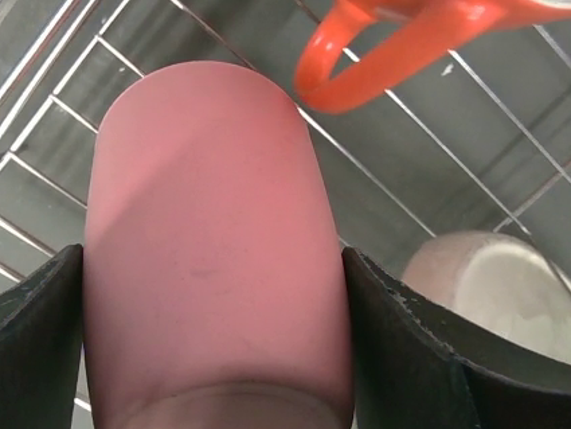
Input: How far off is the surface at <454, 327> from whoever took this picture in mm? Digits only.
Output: 95
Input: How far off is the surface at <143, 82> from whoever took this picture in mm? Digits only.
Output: 146
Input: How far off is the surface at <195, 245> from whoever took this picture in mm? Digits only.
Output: 107
